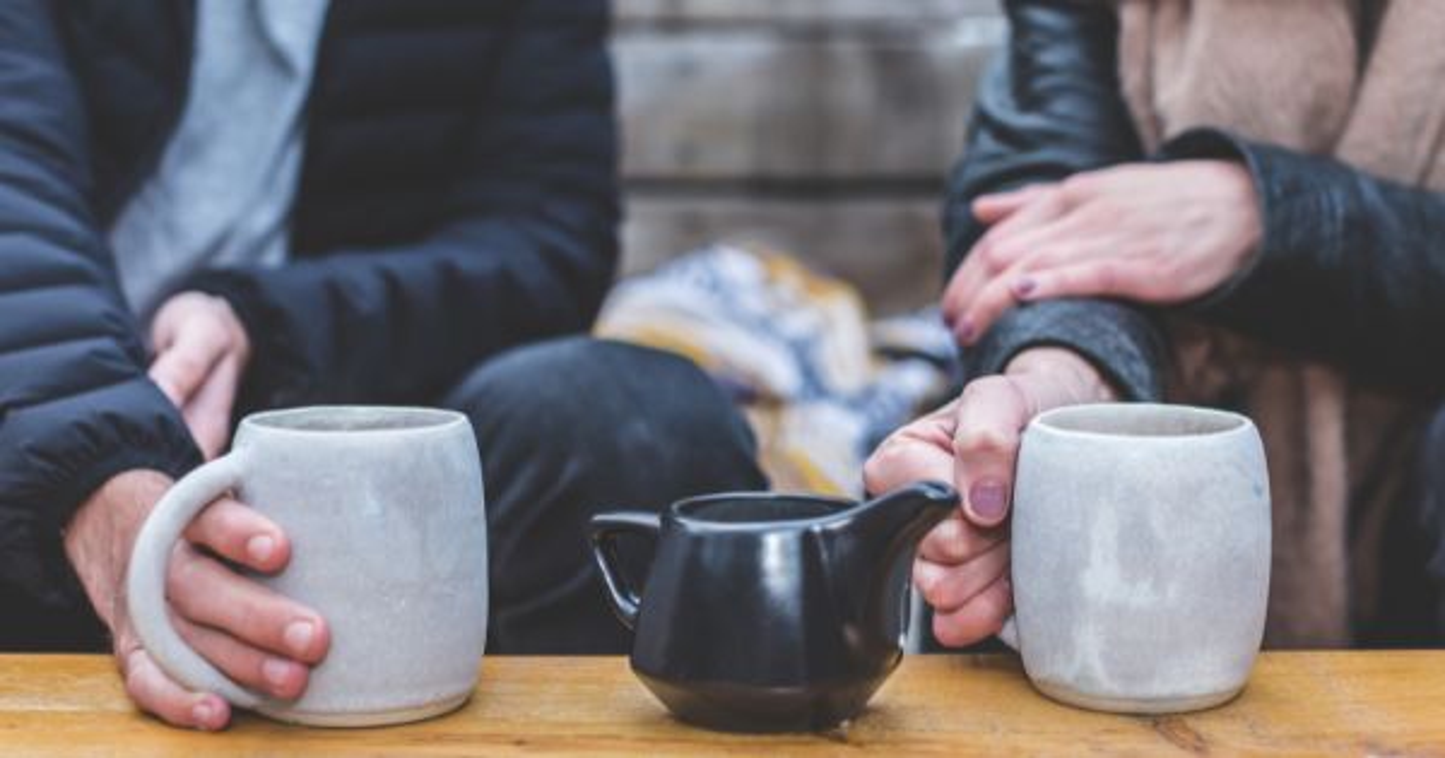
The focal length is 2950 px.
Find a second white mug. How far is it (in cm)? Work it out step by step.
Position in the image: (1140, 554)
Edge pixels: (1135, 711), (1145, 405)
Size in the image = sqrt((1145 - 1135)**2 + (711 - 405)**2) = 306 px
Real size ~ 10.1 cm
Depth = focal length * real size / size in the image = 2950 * 10.1 / 306 = 97.4 cm
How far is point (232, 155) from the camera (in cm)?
142.3
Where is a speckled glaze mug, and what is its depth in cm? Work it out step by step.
Position in the image: (348, 557)
Edge pixels: (167, 494), (485, 607)
Size in the image = sqrt((485 - 167)**2 + (607 - 494)**2) = 337 px
Real size ~ 11.0 cm
Depth = focal length * real size / size in the image = 2950 * 11.0 / 337 = 96.3 cm
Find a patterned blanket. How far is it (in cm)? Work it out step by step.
Position in the image: (791, 357)
Edge pixels: (627, 280), (921, 410)
Size in the image = sqrt((921 - 627)**2 + (410 - 280)**2) = 321 px
Real size ~ 22.5 cm
Depth = focal length * real size / size in the image = 2950 * 22.5 / 321 = 206.8 cm
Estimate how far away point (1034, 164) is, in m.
1.391
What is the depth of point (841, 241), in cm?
232.3
